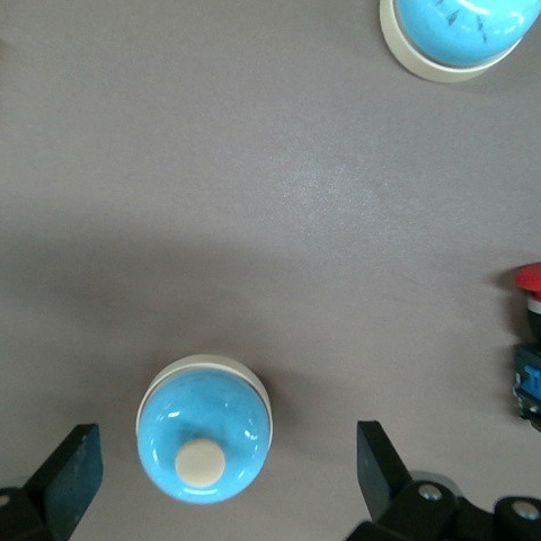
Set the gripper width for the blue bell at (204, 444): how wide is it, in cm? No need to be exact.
Something like 6 cm.

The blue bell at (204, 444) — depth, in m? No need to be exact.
About 0.18 m.

